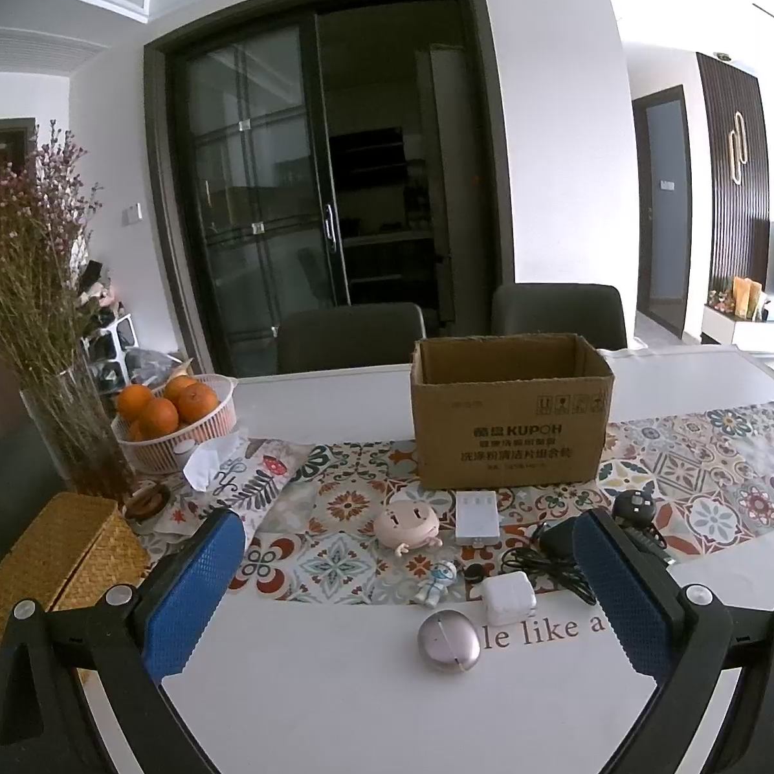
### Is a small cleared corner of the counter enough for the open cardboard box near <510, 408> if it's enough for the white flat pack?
no

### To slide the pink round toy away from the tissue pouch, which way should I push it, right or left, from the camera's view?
right

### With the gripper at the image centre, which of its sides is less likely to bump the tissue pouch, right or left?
right

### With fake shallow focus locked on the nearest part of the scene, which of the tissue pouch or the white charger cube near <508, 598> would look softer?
the tissue pouch

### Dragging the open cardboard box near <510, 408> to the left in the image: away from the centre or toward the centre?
toward the centre

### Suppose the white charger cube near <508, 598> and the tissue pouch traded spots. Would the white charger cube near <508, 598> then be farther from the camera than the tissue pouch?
yes

